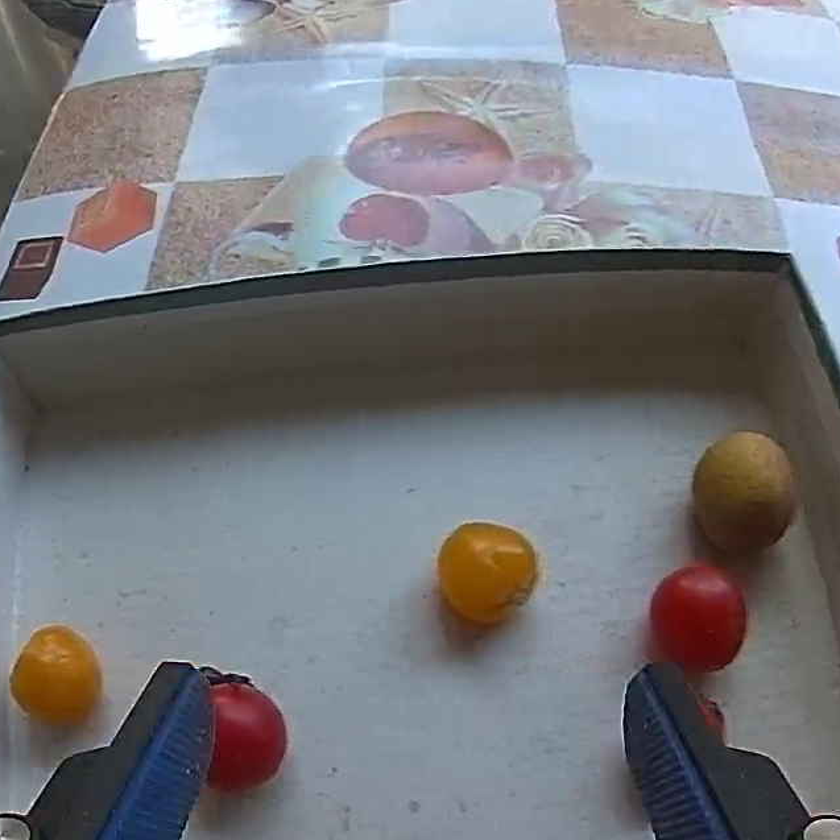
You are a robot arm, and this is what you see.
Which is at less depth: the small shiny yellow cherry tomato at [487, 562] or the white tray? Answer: the small shiny yellow cherry tomato
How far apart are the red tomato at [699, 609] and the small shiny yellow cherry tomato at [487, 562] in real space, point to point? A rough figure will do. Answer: 2 inches
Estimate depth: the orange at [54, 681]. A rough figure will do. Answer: 6 inches
